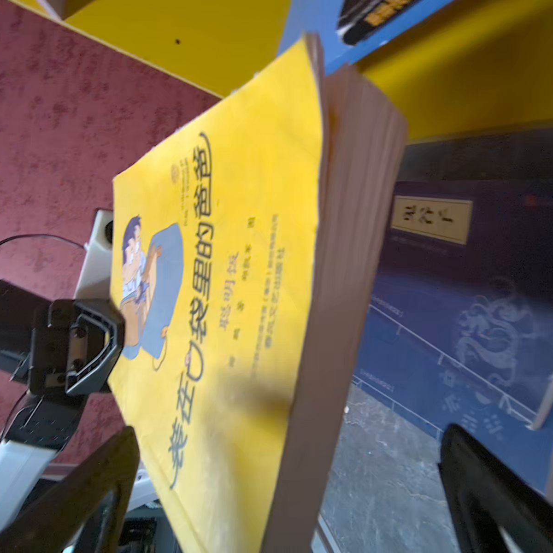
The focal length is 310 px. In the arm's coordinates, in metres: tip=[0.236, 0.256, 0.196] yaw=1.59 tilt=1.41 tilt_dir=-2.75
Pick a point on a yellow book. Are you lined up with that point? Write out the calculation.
Yellow book: at (250, 208)
Spot straight below the gripper: (281, 446)
Error right in the picture ≈ 0.034 m (measured in the arm's xy plane; from this camera angle, the point appears left of the landing spot)
Error up in the picture ≈ 0.053 m
Picture right, in the arm's axes = (cos(yaw), sin(yaw)) = (cos(1.59), sin(1.59)) = (-0.019, 1.000)
Picture up, in the arm's axes = (-sin(yaw), cos(yaw)) = (-1.000, -0.019)
Move = error right × picture right + error up × picture up = 0.034 × (-0.019, 1.000) + 0.053 × (-1.000, -0.019) = (-0.054, 0.033) m
Goal = tip + move = (0.236, 0.256) + (-0.054, 0.033) = (0.182, 0.289) m
Length of the move = √((-0.054)² + 0.033²) = 0.063 m
Lined up (within 0.02 m)? 0.063 ≥ 0.02, so no
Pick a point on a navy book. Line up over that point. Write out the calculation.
Navy book: at (484, 263)
Spot straight below the gripper: (281, 446)
Error right in the picture ≈ 0.005 m
Error up in the picture ≈ 0.120 m
Picture right, in the arm's axes = (cos(yaw), sin(yaw)) = (cos(1.59), sin(1.59)) = (-0.019, 1.000)
Picture up, in the arm's axes = (-sin(yaw), cos(yaw)) = (-1.000, -0.019)
Move = error right × picture right + error up × picture up = 0.005 × (-0.019, 1.000) + 0.120 × (-1.000, -0.019) = (-0.120, 0.003) m
Goal = tip + move = (0.236, 0.256) + (-0.120, 0.003) = (0.116, 0.259) m
Length of the move = √((-0.120)² + 0.003²) = 0.120 m
Lined up already (within 0.02 m)? 0.120 ≥ 0.02, so no
